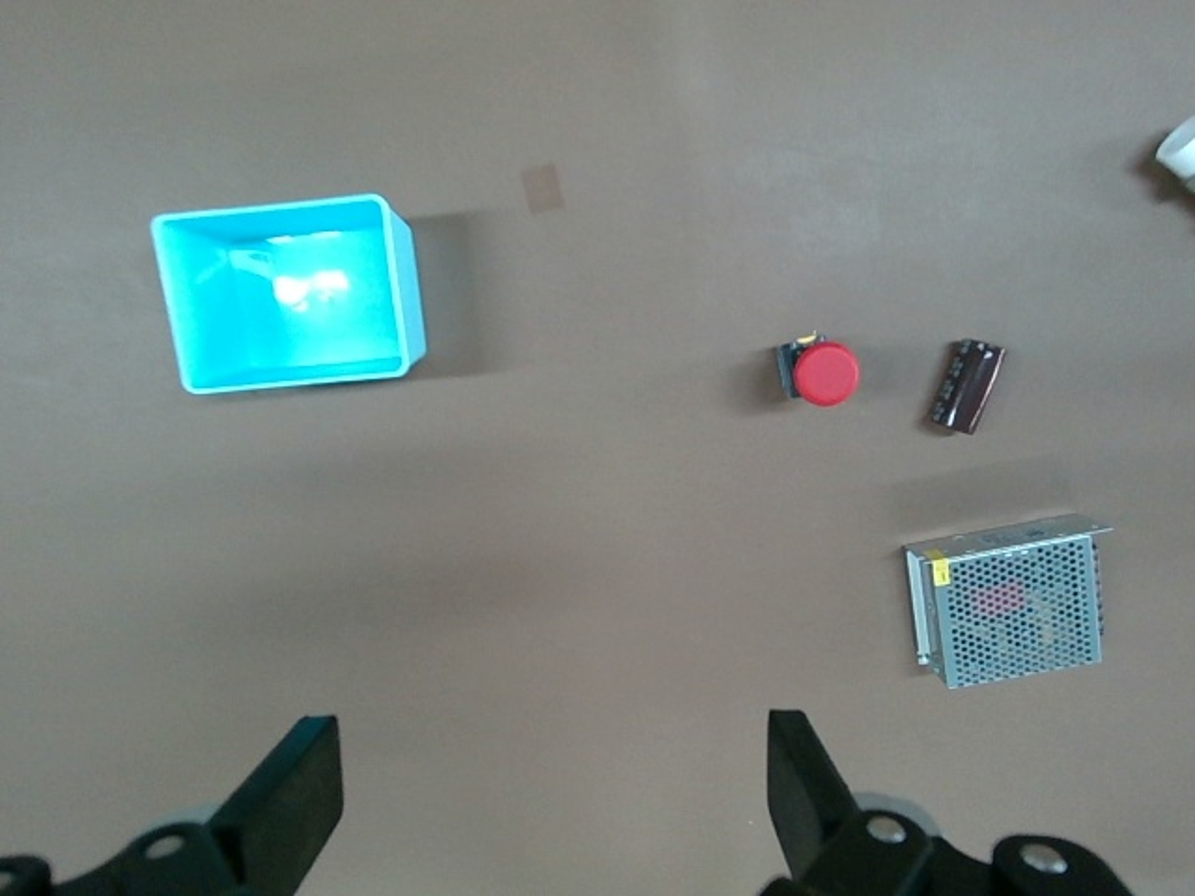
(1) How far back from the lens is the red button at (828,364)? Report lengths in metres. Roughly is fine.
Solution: Looks like 0.43 m.
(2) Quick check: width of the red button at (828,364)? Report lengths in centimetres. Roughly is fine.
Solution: Just about 4 cm.
